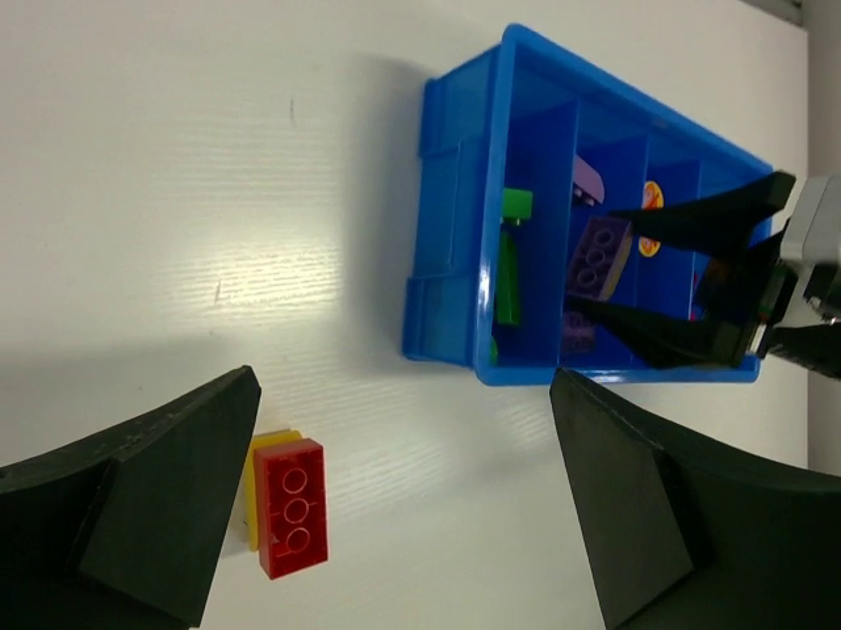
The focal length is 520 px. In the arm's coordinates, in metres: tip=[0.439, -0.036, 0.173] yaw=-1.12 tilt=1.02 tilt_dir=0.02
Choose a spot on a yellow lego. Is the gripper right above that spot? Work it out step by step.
Yellow lego: pixel (281, 436)
Spot straight below the gripper: (244, 353)
Error right in the image ≈ 0.020 m
Error up in the image ≈ -0.048 m
Image right, in the arm's axes = (cos(yaw), sin(yaw)) = (cos(-1.12), sin(-1.12)) = (0.436, -0.900)
Image up, in the arm's axes = (-sin(yaw), cos(yaw)) = (0.900, 0.436)
Move = error right × image right + error up × image up = 0.020 × (0.436, -0.900) + (-0.048) × (0.900, 0.436) = (-0.034, -0.039) m
New position = tip + move = (0.439, -0.036) + (-0.034, -0.039) = (0.405, -0.075) m
Length of the move = √((-0.034)² + (-0.039)²) = 0.052 m
Lined up (within 0.02 m)? 0.052 ≥ 0.02, so no
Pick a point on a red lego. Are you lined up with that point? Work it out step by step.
Red lego: pixel (287, 469)
Spot straight below the gripper: (244, 353)
Error right in the image ≈ 0.012 m
Error up in the image ≈ -0.058 m
Image right, in the arm's axes = (cos(yaw), sin(yaw)) = (cos(-1.12), sin(-1.12)) = (0.436, -0.900)
Image up, in the arm's axes = (-sin(yaw), cos(yaw)) = (0.900, 0.436)
Move = error right × image right + error up × image up = 0.012 × (0.436, -0.900) + (-0.058) × (0.900, 0.436) = (-0.047, -0.036) m
New position = tip + move = (0.439, -0.036) + (-0.047, -0.036) = (0.392, -0.072) m
Length of the move = √((-0.047)² + (-0.036)²) = 0.059 m
Lined up (within 0.02 m)? 0.059 ≥ 0.02, so no
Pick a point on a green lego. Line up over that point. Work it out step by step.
Green lego: pixel (518, 200)
Spot straight below the gripper: (244, 353)
Error right in the image ≈ 0.177 m
Error up in the image ≈ 0.101 m
Image right, in the arm's axes = (cos(yaw), sin(yaw)) = (cos(-1.12), sin(-1.12)) = (0.436, -0.900)
Image up, in the arm's axes = (-sin(yaw), cos(yaw)) = (0.900, 0.436)
Move = error right × image right + error up × image up = 0.177 × (0.436, -0.900) + 0.101 × (0.900, 0.436) = (0.168, -0.115) m
New position = tip + move = (0.439, -0.036) + (0.168, -0.115) = (0.607, -0.151) m
Length of the move = √(0.168² + (-0.115)²) = 0.204 m
Lined up to begin with (within 0.02 m)? 0.204 ≥ 0.02, so no
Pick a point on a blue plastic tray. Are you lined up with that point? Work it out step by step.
Blue plastic tray: pixel (535, 105)
Spot straight below the gripper: (244, 353)
Error right in the image ≈ 0.182 m
Error up in the image ≈ 0.164 m
Image right, in the arm's axes = (cos(yaw), sin(yaw)) = (cos(-1.12), sin(-1.12)) = (0.436, -0.900)
Image up, in the arm's axes = (-sin(yaw), cos(yaw)) = (0.900, 0.436)
Move = error right × image right + error up × image up = 0.182 × (0.436, -0.900) + 0.164 × (0.900, 0.436) = (0.227, -0.092) m
New position = tip + move = (0.439, -0.036) + (0.227, -0.092) = (0.666, -0.128) m
Length of the move = √(0.227² + (-0.092)²) = 0.245 m
Lined up (within 0.02 m)? 0.245 ≥ 0.02, so no
